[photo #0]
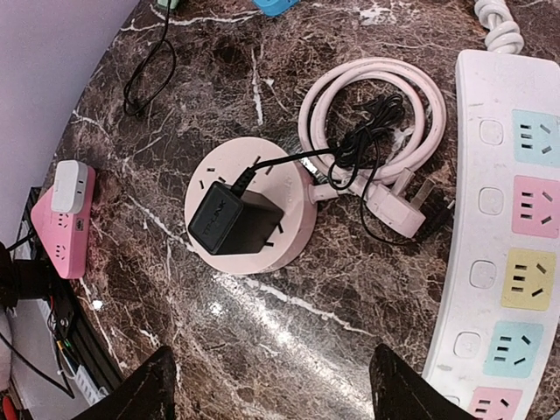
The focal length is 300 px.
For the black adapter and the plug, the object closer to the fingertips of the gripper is the black adapter.
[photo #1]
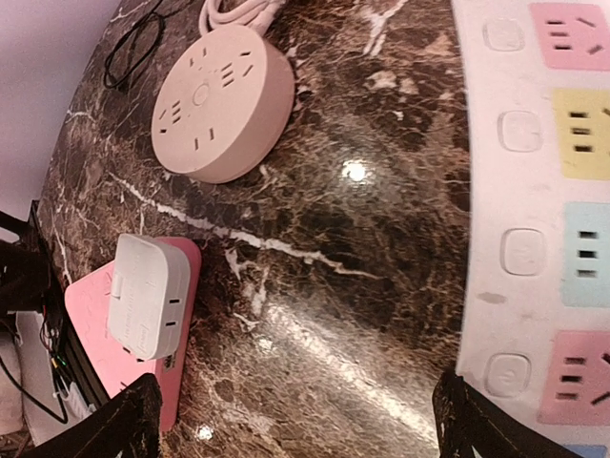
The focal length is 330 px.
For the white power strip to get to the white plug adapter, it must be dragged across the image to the left.
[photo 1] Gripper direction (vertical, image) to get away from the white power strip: down.
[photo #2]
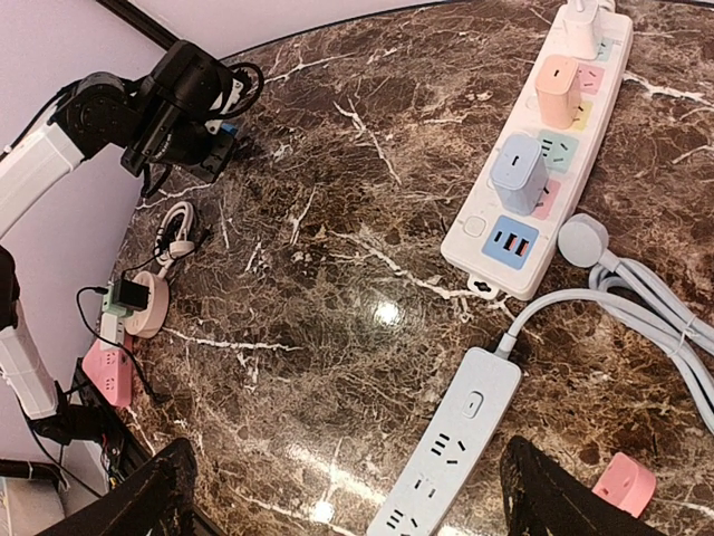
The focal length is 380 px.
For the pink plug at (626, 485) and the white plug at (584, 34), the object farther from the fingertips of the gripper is the white plug.
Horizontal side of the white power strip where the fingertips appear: left
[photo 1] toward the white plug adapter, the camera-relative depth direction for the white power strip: farther
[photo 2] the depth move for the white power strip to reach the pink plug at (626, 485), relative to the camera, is closer
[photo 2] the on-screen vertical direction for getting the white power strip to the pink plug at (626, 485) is down
